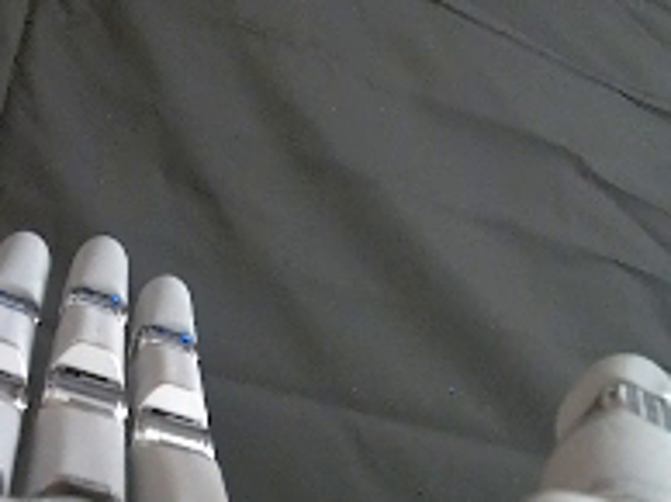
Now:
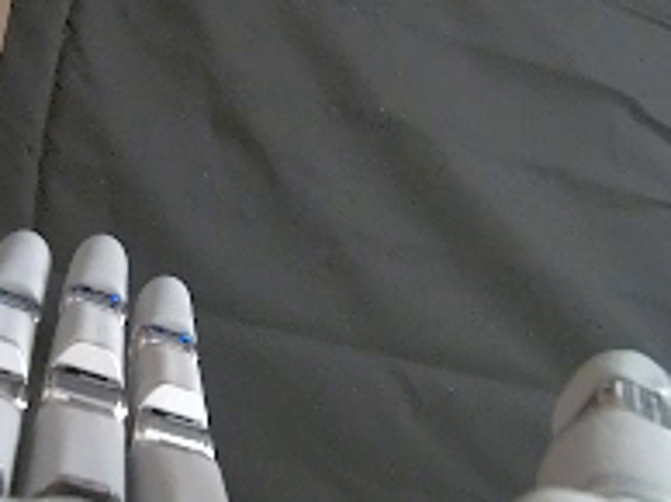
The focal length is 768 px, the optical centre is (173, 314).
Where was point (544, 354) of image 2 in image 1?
[495, 406]
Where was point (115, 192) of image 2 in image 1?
[62, 233]
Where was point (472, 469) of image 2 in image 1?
out of view
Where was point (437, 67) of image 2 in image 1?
[388, 119]
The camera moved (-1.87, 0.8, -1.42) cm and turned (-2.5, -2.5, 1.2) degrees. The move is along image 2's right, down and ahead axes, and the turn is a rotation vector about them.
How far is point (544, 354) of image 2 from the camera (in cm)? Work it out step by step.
In image 1: (495, 406)
Lens distortion: small, but non-square pixels can throw off triangulation
Depth: about 80.2 cm
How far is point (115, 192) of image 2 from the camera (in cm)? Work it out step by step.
In image 1: (62, 233)
Lens distortion: small, but non-square pixels can throw off triangulation
Depth: about 70.3 cm
